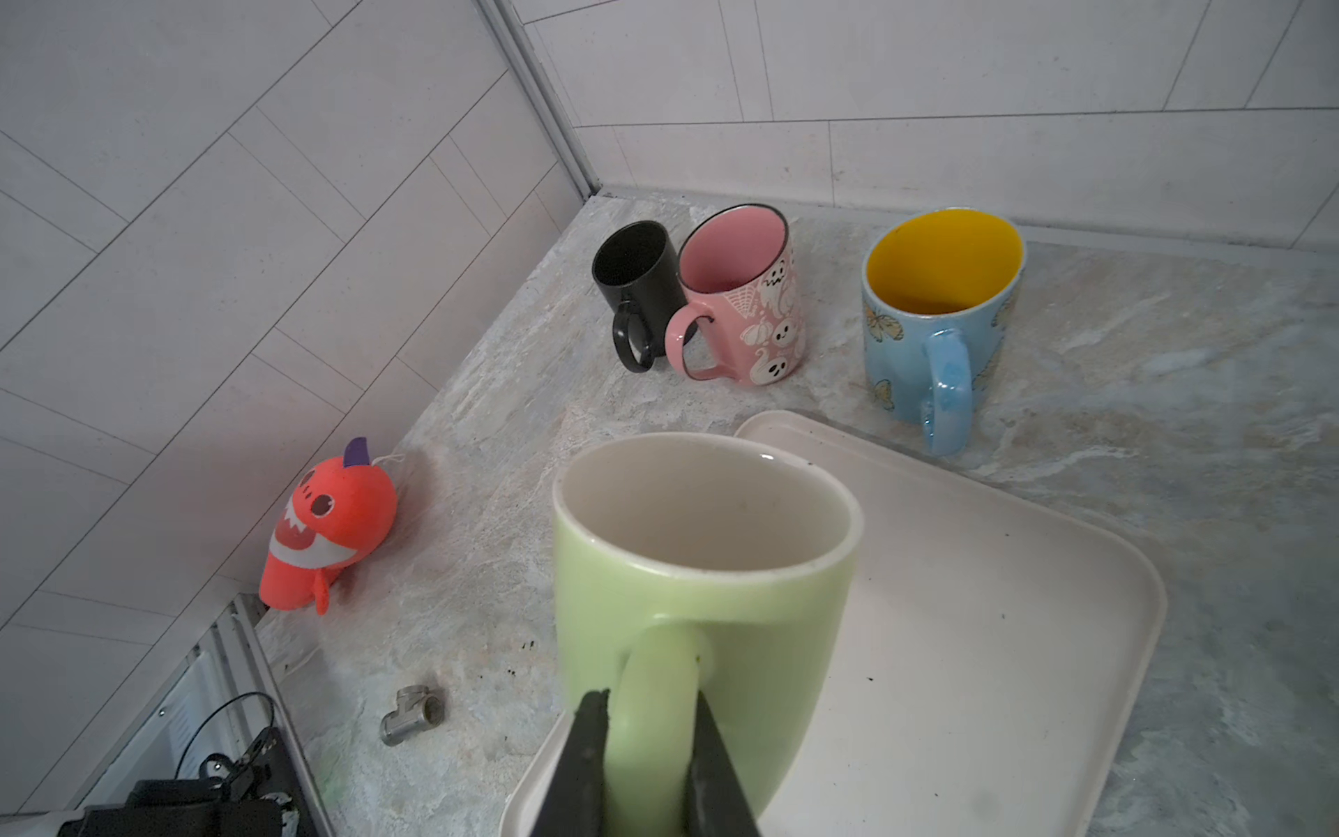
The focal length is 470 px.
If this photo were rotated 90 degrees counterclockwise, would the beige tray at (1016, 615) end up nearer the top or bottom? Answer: top
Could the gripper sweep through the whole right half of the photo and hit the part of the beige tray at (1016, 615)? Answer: yes
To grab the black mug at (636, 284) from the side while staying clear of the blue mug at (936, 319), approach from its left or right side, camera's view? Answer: left
